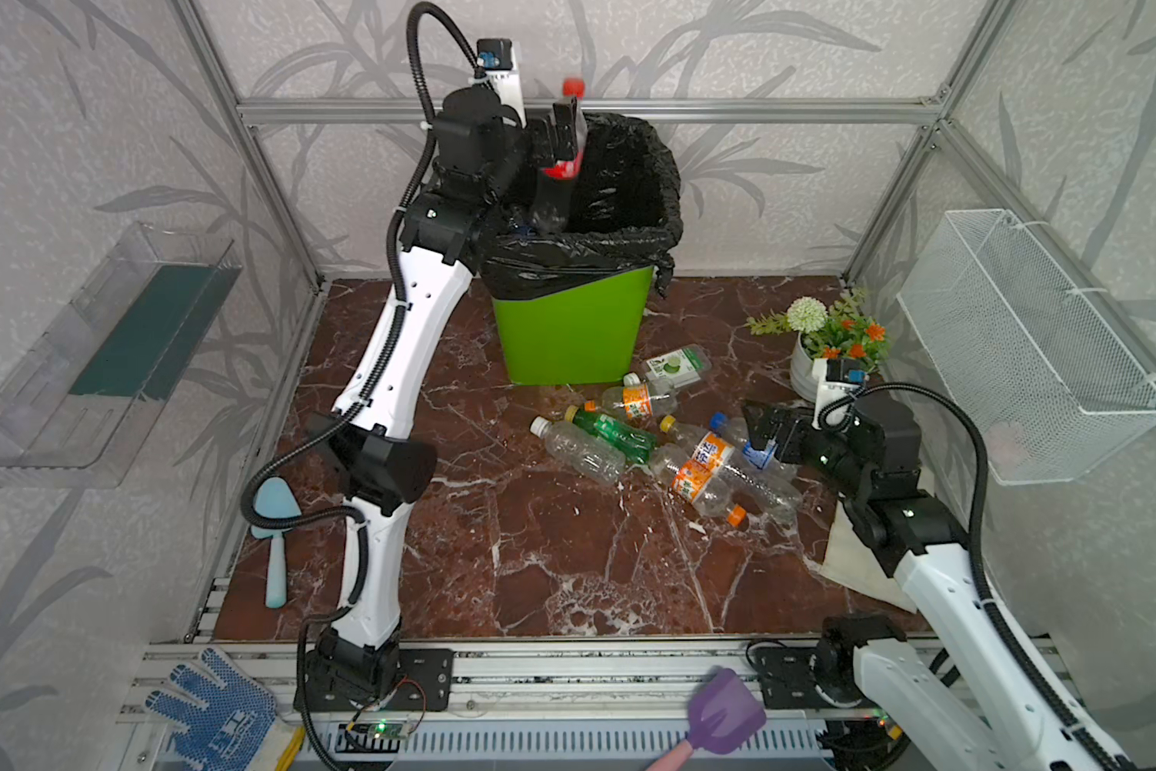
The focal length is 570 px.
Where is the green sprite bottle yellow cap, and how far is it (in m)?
(636, 443), 0.915 m
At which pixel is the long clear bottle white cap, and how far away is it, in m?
(569, 442), 0.919 m
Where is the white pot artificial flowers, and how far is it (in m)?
(841, 332), 0.957 m
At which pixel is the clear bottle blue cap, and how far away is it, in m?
(738, 462), 0.918 m
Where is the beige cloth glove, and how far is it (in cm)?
(846, 553), 85.3 cm
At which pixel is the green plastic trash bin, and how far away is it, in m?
(588, 342), 0.997 m
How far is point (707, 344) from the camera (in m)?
1.13
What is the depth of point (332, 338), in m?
1.14
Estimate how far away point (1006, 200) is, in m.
0.82
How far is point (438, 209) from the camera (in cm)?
56.1
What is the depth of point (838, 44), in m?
0.91
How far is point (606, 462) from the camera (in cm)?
89.4
